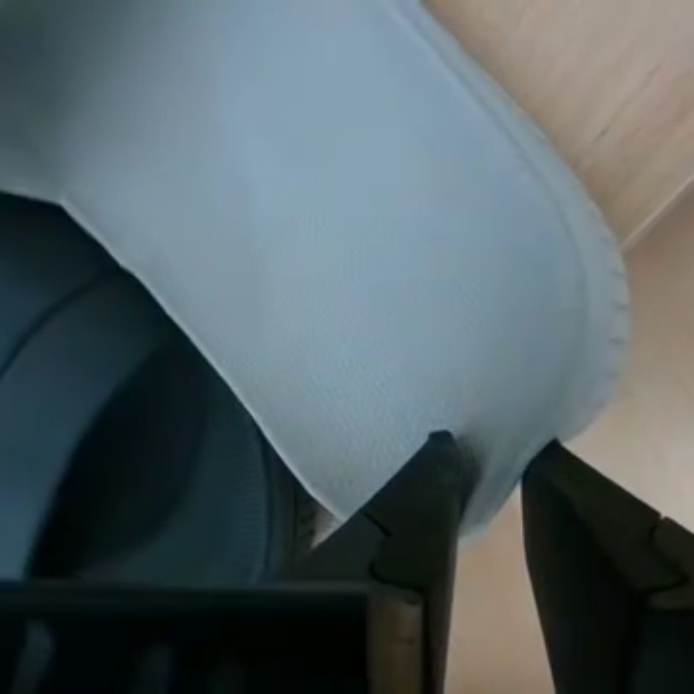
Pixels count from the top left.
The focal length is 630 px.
> If the gripper pulled the light grey rubber slide seen at (280,145) sideways toward itself, which way would the light grey rubber slide seen at (280,145) slide, left or right, from the camera's view?
Right
> Does nudging the light grey rubber slide seen at (280,145) toward the left edge of the picture mean closing in on the black slide seen at (31,423) sideways?
Yes
> Viewing the camera frame through a mirror by mistake, on which side of the gripper would the black slide seen at (31,423) seem to be, right or left?
Right
